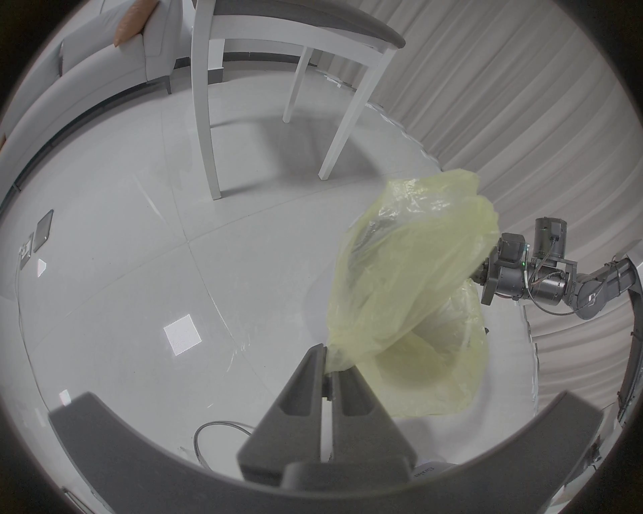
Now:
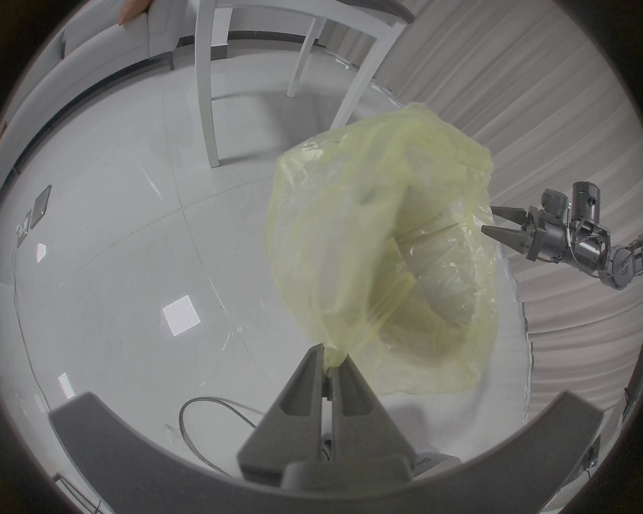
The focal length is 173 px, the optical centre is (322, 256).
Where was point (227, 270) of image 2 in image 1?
[234, 301]
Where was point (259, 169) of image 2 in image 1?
[260, 199]
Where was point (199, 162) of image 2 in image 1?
[201, 194]
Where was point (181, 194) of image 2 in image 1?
[185, 227]
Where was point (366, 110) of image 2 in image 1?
[361, 131]
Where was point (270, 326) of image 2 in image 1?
[278, 352]
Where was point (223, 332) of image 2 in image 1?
[233, 360]
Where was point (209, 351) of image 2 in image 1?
[220, 378]
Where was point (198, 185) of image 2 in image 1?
[201, 217]
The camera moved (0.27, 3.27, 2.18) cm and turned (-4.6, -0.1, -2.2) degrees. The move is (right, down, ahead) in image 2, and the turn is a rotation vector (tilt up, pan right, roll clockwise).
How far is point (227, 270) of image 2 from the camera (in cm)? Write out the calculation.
Match in image 1: (234, 301)
Lens distortion: too large to triangulate
Depth ≈ 31.3 cm
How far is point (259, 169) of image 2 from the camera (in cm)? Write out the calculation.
Match in image 1: (260, 199)
Lens distortion: too large to triangulate
Depth ≈ 40.4 cm
